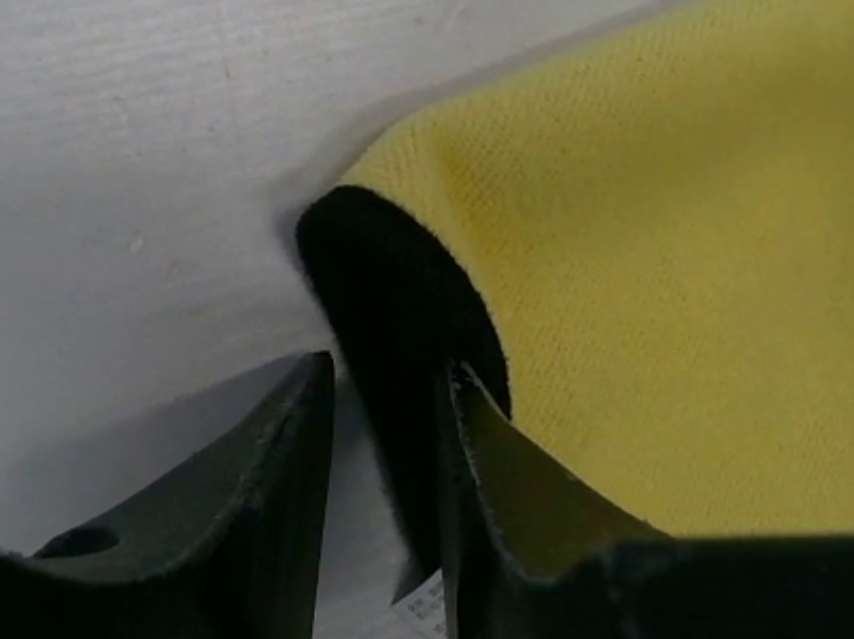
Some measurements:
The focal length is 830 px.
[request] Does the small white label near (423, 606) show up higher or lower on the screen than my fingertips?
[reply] Lower.
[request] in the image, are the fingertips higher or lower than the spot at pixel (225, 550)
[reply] Higher.
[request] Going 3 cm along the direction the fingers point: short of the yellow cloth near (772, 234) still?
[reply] Yes.
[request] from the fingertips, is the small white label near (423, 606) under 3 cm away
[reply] No.
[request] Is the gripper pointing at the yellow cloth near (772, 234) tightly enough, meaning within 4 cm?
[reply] No.
